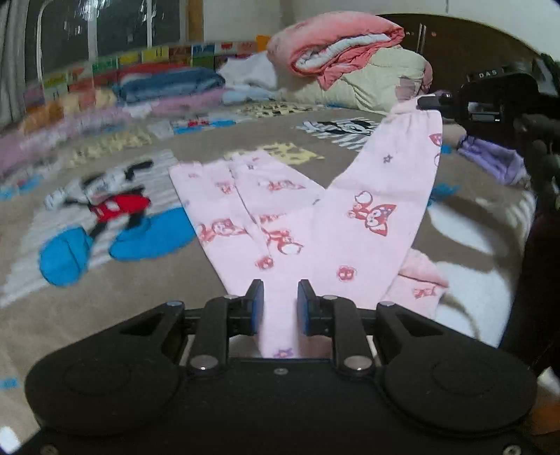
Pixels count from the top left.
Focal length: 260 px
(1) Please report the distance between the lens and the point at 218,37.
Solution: 1479 millimeters
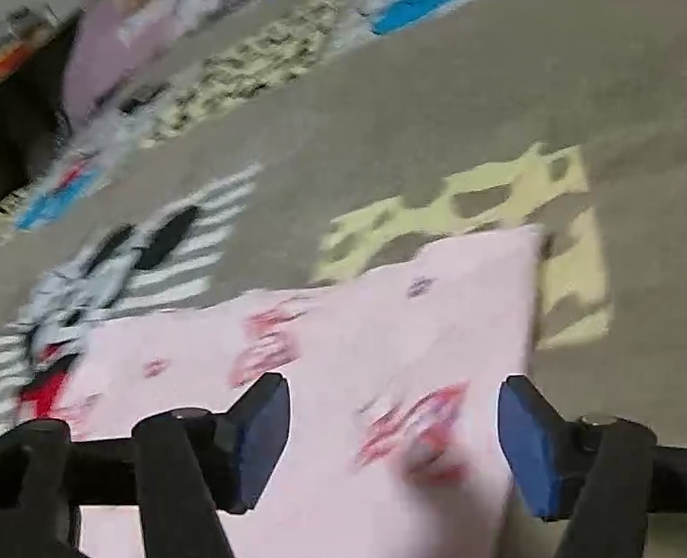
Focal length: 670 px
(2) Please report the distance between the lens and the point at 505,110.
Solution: 338 millimeters
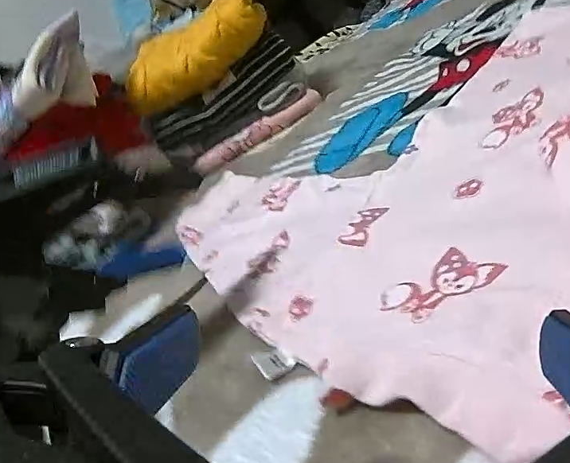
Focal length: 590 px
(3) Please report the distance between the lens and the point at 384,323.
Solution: 247 millimeters
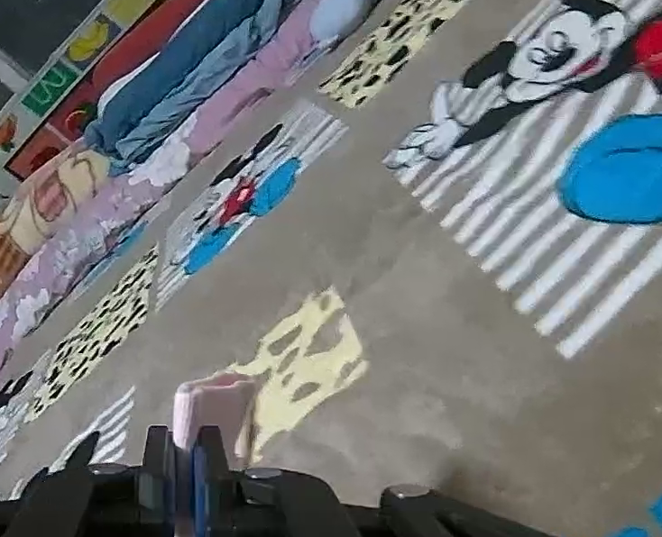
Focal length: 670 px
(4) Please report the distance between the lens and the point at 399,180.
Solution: 502 millimeters
